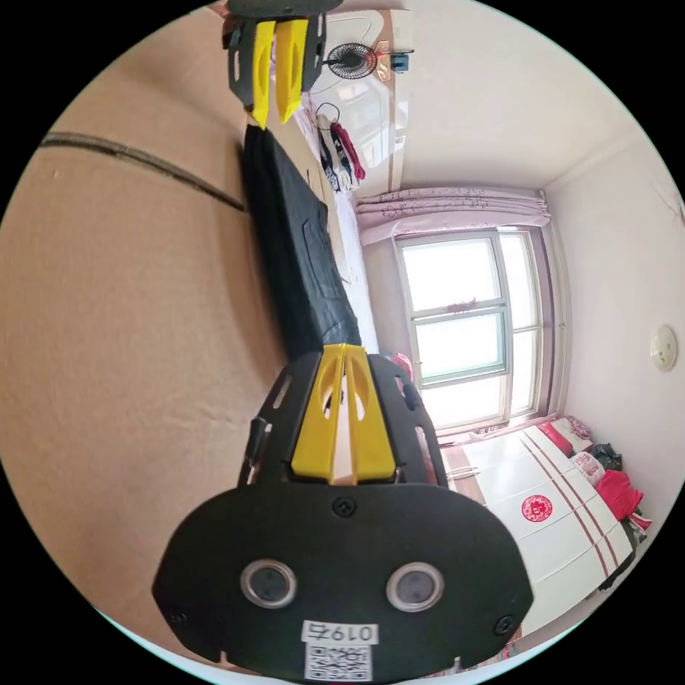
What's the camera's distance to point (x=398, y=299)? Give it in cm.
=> approximately 229.7 cm
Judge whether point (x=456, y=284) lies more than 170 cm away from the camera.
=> yes
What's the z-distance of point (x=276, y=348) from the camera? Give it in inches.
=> approximately 9.1 in
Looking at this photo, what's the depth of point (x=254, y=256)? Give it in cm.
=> approximately 20.7 cm
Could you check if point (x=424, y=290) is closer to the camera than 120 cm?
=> no
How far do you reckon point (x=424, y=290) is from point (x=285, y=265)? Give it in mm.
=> approximately 2513 mm
